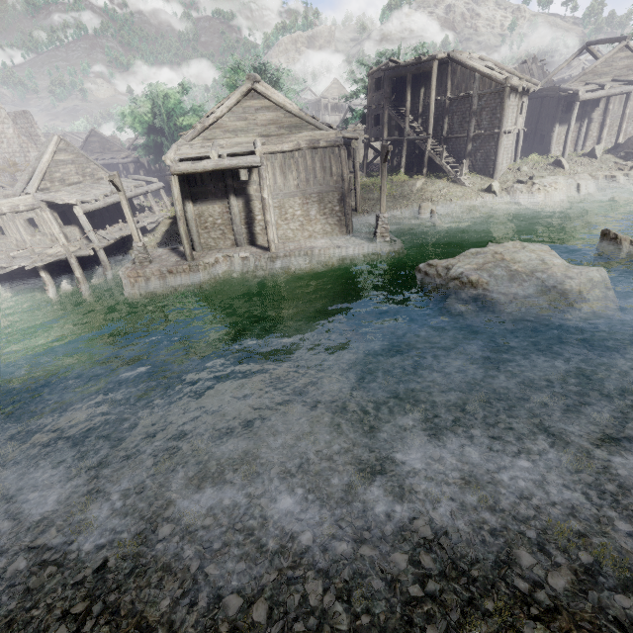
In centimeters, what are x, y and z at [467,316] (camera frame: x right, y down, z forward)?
(555, 2, 1165)

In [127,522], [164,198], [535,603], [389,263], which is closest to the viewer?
[535,603]

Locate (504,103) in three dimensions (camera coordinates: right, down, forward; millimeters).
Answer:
(14418, -16310, 24219)

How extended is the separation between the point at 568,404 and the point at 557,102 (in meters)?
33.6

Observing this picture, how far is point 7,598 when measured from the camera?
483 cm

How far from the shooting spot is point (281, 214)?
19.7 m

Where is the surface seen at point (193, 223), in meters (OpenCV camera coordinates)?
(-7.36, -5.59, 18.92)

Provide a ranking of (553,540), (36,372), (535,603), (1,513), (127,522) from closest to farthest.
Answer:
1. (535,603)
2. (553,540)
3. (127,522)
4. (1,513)
5. (36,372)

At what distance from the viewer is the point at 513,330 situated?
10914 millimetres

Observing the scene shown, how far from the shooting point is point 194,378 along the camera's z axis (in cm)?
1048

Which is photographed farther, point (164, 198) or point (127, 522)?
point (164, 198)

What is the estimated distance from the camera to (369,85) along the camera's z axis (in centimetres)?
2973

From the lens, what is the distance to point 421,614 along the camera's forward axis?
4012mm

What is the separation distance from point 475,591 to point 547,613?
0.79 m

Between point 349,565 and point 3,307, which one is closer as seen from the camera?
point 349,565

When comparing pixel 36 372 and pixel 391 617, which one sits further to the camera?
pixel 36 372

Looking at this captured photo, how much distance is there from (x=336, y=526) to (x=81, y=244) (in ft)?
69.2

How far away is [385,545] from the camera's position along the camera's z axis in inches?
192

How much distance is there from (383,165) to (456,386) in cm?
1327

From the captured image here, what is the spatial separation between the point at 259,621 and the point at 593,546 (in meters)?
4.78

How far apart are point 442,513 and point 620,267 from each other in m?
14.4

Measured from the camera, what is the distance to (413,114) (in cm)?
2967

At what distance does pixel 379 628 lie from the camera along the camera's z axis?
3936 millimetres
